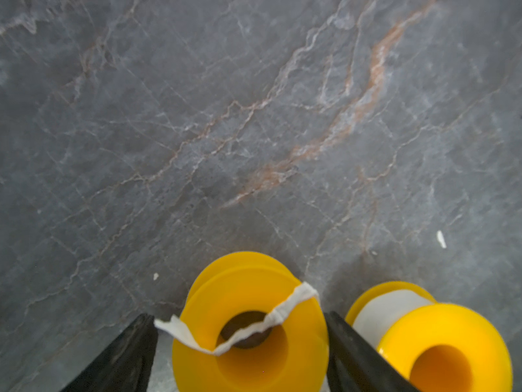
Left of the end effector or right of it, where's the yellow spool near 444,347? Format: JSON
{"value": "right"}
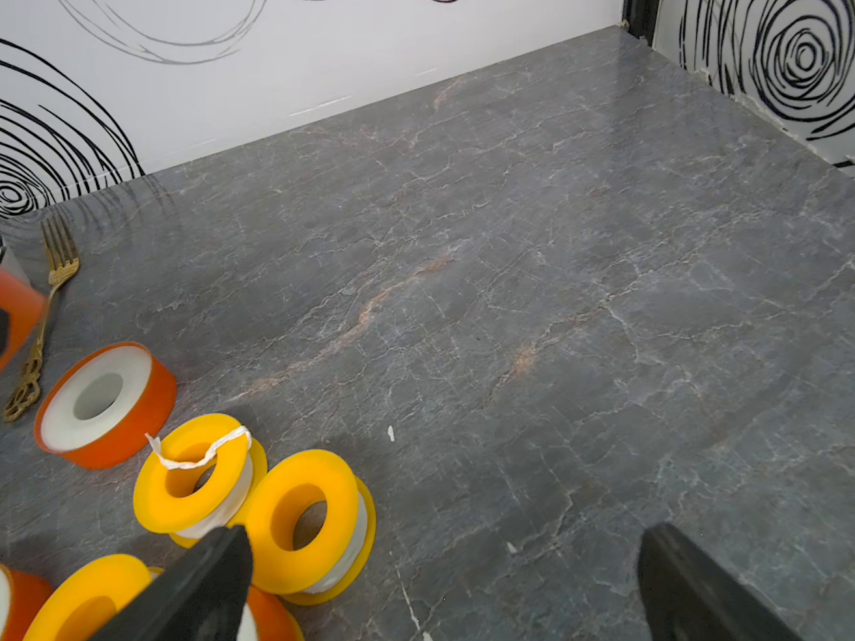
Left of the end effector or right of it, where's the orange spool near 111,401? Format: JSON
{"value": "left"}
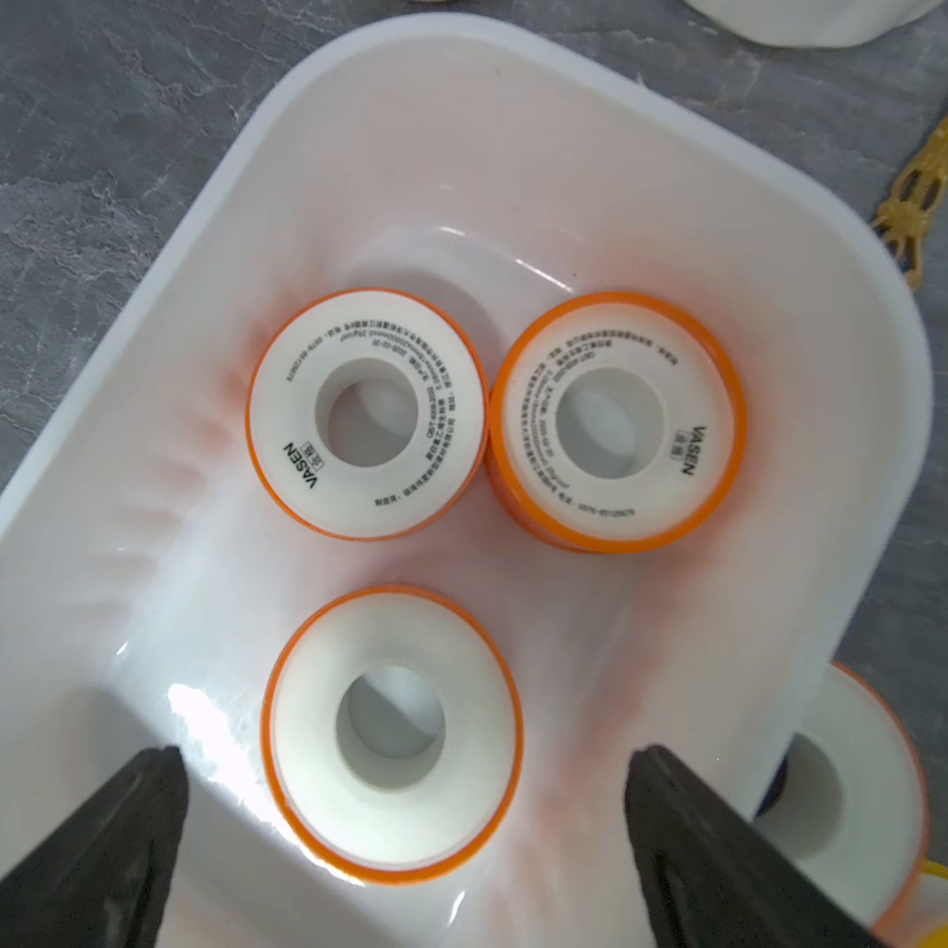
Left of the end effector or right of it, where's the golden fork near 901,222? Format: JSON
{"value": "right"}
